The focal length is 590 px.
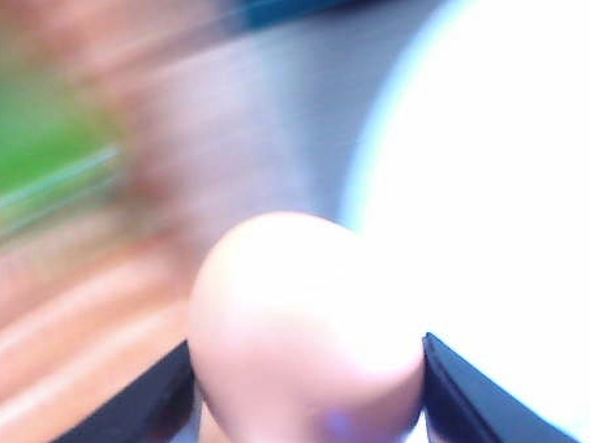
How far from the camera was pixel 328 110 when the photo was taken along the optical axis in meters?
0.274

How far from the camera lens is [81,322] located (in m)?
0.210

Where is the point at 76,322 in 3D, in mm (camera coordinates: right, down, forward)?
(-75, 35, 209)

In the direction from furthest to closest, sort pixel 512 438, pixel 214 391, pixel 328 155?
pixel 328 155
pixel 214 391
pixel 512 438

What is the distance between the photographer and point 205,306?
10.4 centimetres

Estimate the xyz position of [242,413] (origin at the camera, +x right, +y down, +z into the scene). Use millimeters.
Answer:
(-9, 32, 101)

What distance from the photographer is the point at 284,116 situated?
0.263 m

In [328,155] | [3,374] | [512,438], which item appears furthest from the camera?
[328,155]

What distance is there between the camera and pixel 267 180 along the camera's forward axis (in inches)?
10.12

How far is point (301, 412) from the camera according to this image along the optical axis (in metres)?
0.096

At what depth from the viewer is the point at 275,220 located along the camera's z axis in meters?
0.111

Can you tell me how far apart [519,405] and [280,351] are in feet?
0.126

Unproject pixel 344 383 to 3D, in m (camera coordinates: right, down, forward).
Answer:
(0.008, 0.026, 0.096)

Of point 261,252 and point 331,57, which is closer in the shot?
point 261,252

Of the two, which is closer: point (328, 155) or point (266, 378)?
point (266, 378)

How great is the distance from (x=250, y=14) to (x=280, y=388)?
0.640 feet

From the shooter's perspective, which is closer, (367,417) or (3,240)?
(367,417)

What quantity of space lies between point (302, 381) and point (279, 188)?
170mm

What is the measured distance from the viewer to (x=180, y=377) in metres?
0.105

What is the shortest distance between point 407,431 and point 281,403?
0.083ft

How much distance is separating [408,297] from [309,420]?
3.1cm

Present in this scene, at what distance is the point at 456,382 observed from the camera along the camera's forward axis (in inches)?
3.97
